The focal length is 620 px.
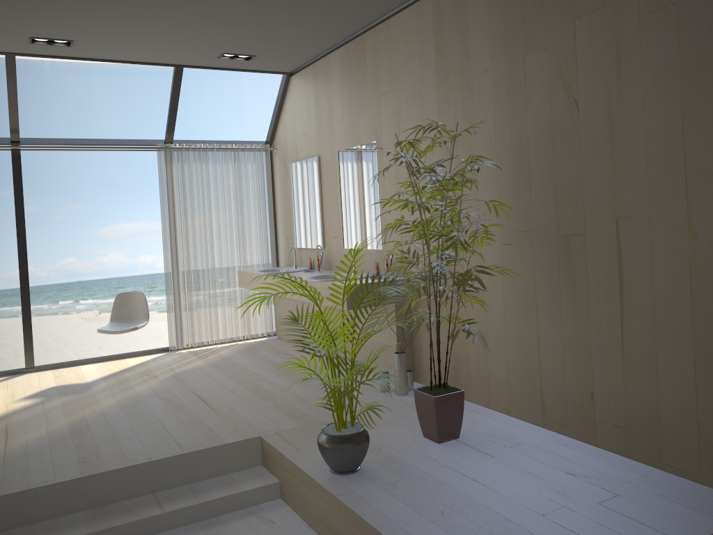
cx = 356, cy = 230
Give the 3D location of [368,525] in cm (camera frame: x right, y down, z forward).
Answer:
(5, 119, 250)

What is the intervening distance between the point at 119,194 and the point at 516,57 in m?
14.0

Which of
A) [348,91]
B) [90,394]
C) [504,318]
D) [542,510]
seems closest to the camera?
[542,510]

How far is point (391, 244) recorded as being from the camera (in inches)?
188

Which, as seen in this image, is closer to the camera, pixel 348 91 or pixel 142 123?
pixel 348 91

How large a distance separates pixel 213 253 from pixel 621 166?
444 centimetres

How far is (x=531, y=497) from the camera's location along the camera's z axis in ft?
8.65

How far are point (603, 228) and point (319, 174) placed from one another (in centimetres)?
320

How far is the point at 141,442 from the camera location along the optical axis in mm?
3603

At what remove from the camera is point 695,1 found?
8.45ft

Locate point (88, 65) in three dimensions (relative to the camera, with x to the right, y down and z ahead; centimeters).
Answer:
(-668, -411, 1538)

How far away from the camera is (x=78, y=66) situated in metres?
15.3

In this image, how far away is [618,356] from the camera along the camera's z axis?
3008mm

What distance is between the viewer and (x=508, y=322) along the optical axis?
12.0 ft

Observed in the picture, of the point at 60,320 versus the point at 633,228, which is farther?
the point at 60,320

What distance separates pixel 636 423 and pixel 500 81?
1976 millimetres

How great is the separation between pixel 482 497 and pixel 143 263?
14.5m

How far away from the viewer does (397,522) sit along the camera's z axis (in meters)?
2.49

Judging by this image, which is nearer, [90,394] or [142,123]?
[90,394]

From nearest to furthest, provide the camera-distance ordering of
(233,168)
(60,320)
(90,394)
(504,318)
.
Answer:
(504,318) < (90,394) < (233,168) < (60,320)

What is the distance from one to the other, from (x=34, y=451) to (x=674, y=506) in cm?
332

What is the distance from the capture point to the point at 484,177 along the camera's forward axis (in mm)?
3789

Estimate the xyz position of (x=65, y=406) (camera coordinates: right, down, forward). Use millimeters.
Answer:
(-2106, 1274, 4465)
